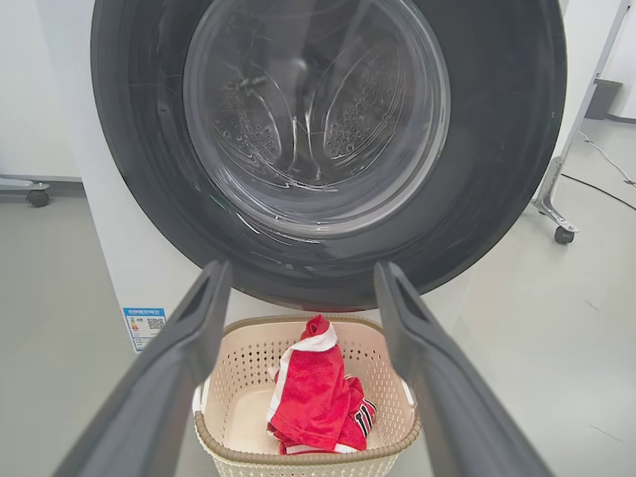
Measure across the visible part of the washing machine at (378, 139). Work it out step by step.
True size: about 52.7 cm
Edges: (69, 139), (555, 139)
Size in the image = 555 - 69 = 486 px
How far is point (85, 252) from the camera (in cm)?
93.5
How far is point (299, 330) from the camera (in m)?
0.59
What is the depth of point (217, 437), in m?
0.50
